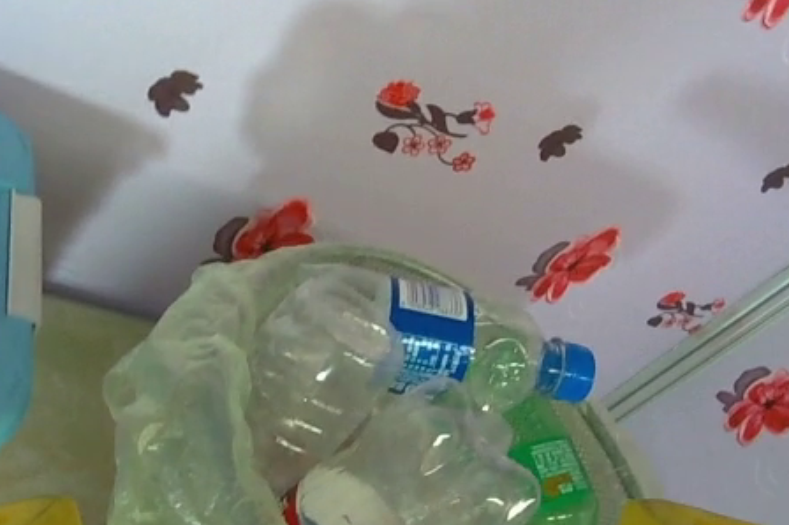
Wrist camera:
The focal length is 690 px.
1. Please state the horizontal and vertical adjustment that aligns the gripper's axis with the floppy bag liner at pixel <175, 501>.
5.7 centimeters left; 10.4 centimeters down
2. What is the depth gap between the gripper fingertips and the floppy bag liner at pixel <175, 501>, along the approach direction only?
~9.2 centimeters
